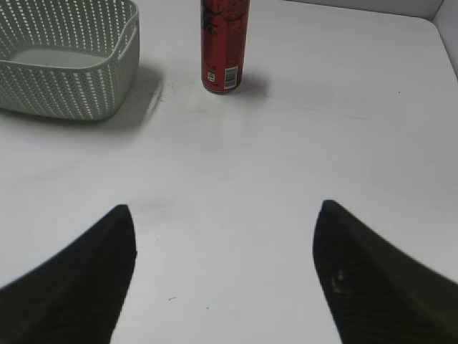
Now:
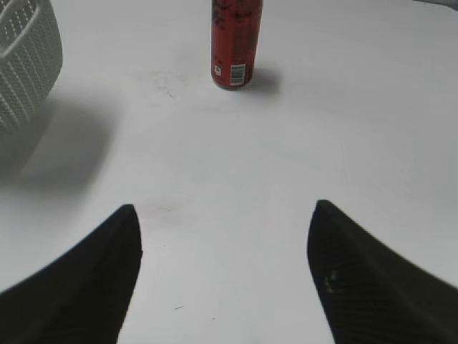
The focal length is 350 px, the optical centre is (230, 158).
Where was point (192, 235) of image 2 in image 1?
[186, 230]
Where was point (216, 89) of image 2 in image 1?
[208, 94]
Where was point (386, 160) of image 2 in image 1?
[374, 156]
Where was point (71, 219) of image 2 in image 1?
[64, 217]
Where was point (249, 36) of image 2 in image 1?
[238, 40]
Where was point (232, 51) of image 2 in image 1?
[222, 55]
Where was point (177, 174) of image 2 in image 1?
[170, 172]
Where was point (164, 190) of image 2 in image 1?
[158, 188]
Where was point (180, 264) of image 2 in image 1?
[174, 258]
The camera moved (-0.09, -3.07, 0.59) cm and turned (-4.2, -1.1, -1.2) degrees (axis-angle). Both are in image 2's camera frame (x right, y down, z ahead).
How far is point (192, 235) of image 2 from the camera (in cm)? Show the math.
Same point in image 1: (186, 230)
Lens distortion: small
With the camera's turn undone = (186, 230) rotated by (4.2, 1.1, 1.2) degrees = (192, 203)
Disparity in y = 203 - 235 = -32 px
Pixels from centre = 203 - 158 = 45 px
Depth = (focal length * move down - pixels from centre * move ahead) / disparity = (350 * (-3.07) - 45 * 0.59) / (-32) = (-1074.5 - 26.55) / (-32) = -1101.05 / (-32) = 34.4 cm
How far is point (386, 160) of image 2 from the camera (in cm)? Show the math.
Same point in image 1: (374, 156)
Lens distortion: small
With the camera's turn undone = (374, 156) rotated by (4.2, 1.1, 1.2) degrees = (383, 133)
Disparity in y = 133 - 160 = -27 px
Pixels from centre = 133 - 158 = -25 px
Depth = (focal length * move down - pixels from centre * move ahead) / disparity = (350 * (-3.07) - (-25) * 0.59) / (-27) = (-1074.5 - (-14.75)) / (-27) = -1059.75 / (-27) = 39.2 cm
